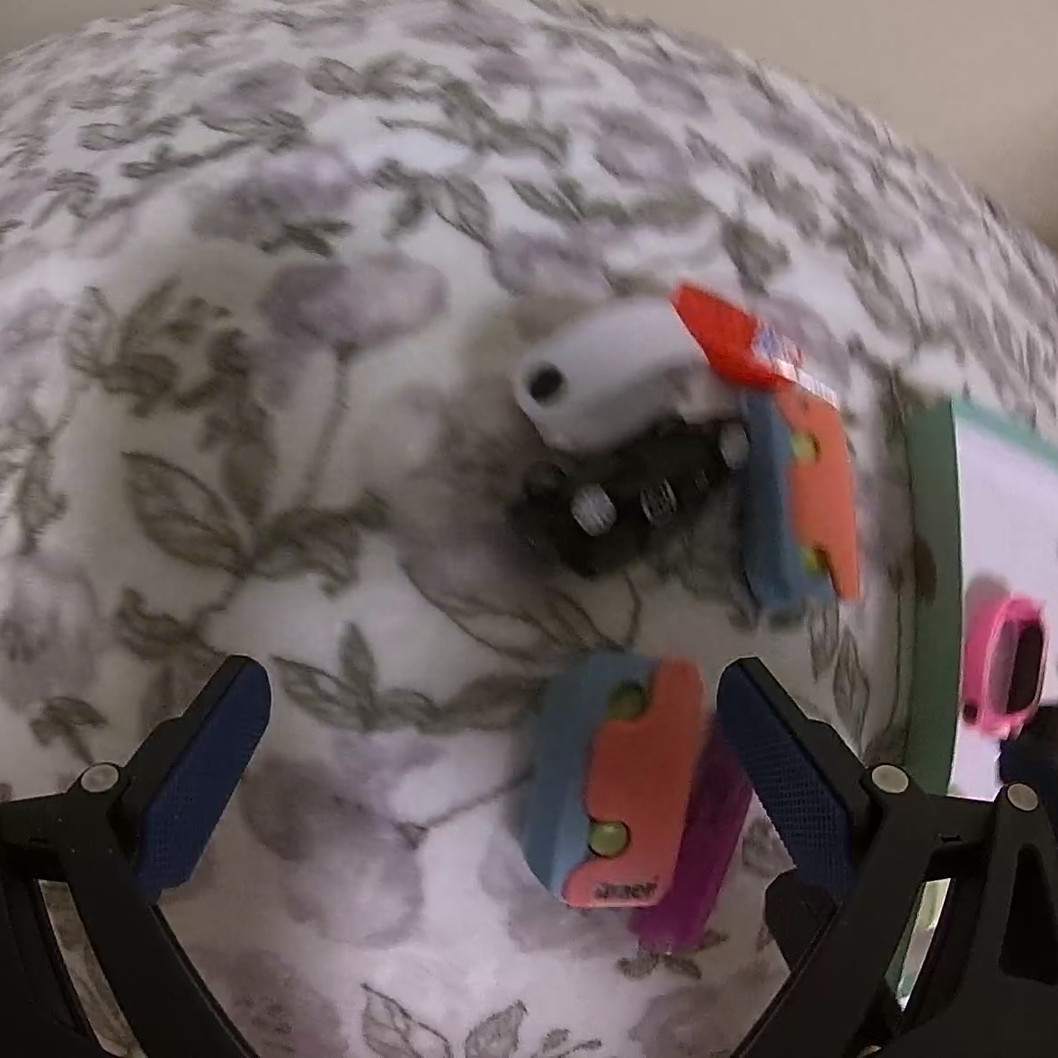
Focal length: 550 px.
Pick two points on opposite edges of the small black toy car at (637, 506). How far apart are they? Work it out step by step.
Real size ≈ 2.7 cm
Opposite edges: (619, 449), (650, 545)
Size in pixels = √((650 - 619)² + (545 - 449)²) = 101 px
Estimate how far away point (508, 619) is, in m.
0.15
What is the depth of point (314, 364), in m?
0.17
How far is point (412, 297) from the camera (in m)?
0.18
